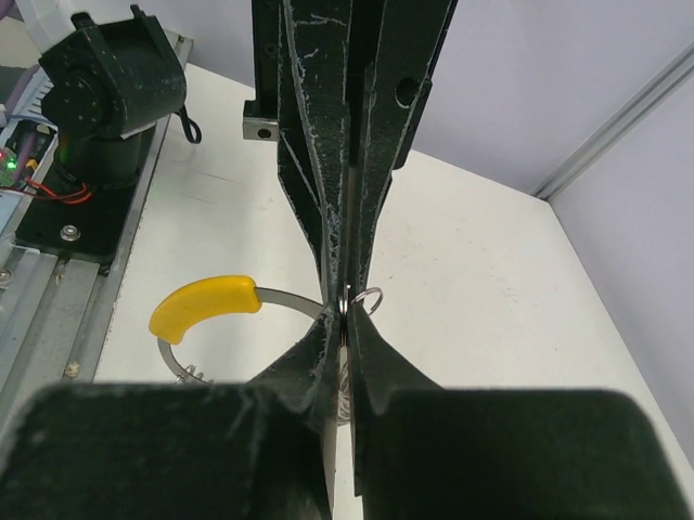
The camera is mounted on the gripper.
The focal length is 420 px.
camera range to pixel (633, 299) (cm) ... 67.8
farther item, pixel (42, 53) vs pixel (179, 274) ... pixel (179, 274)
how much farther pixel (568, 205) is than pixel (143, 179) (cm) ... 41.4
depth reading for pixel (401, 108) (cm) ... 14.2
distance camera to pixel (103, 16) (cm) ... 28.9
